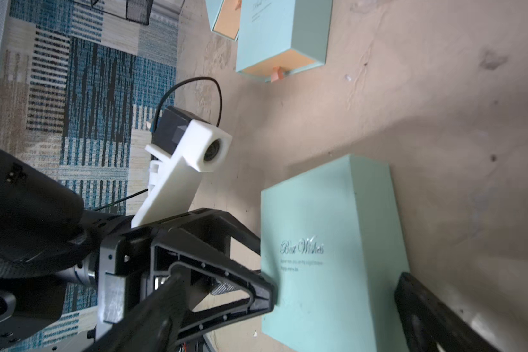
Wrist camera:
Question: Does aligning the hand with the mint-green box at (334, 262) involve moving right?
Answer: Yes.

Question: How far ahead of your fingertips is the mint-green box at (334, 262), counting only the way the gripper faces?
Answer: About 1.2 centimeters.

